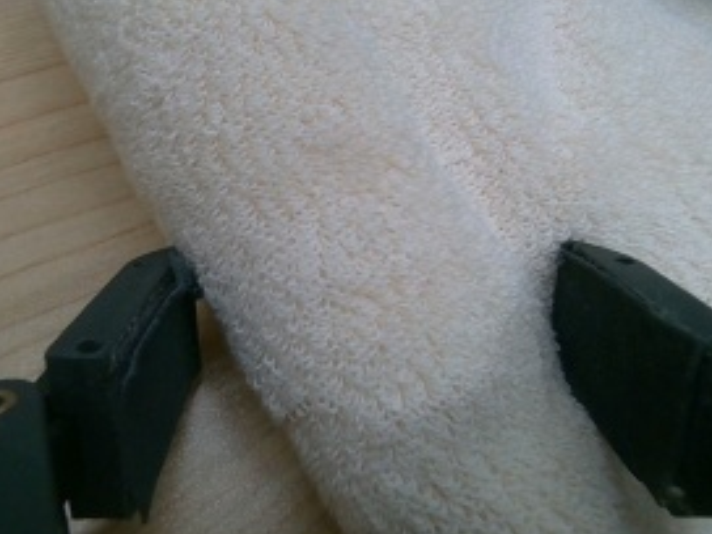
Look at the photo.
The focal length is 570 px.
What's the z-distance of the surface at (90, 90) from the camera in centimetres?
9.4
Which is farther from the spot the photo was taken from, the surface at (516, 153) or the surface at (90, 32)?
surface at (516, 153)
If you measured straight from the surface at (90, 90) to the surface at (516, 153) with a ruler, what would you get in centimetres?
8.0
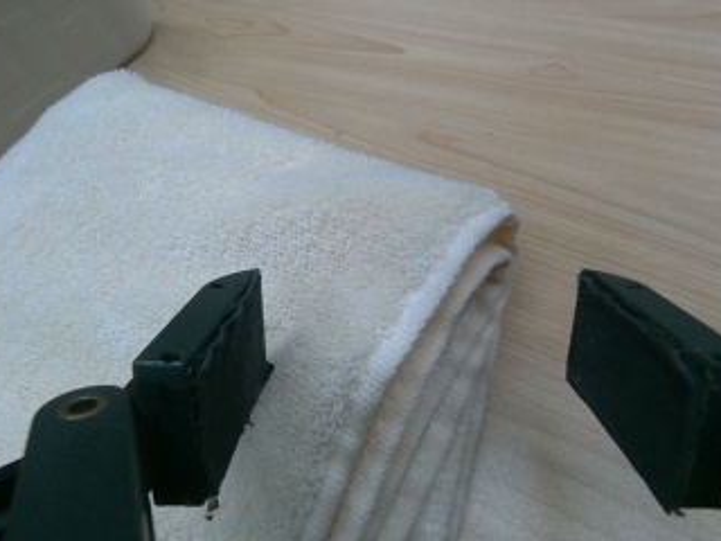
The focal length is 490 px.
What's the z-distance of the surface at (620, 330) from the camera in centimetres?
8.0
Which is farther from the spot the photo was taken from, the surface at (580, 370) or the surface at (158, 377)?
surface at (580, 370)
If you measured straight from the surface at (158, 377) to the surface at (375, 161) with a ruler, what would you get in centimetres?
8.4
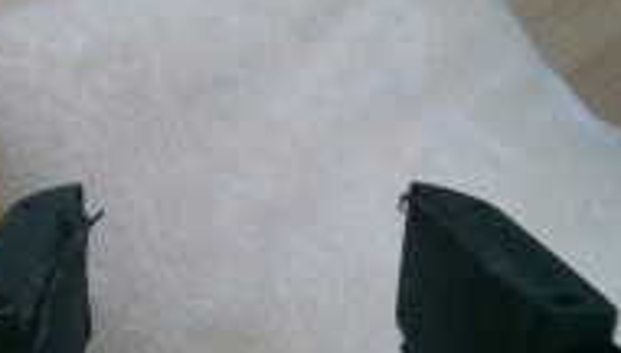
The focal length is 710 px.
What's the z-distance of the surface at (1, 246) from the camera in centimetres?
8.0
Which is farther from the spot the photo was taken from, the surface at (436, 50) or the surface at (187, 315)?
surface at (436, 50)
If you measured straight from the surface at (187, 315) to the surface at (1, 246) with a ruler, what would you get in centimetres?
8.1
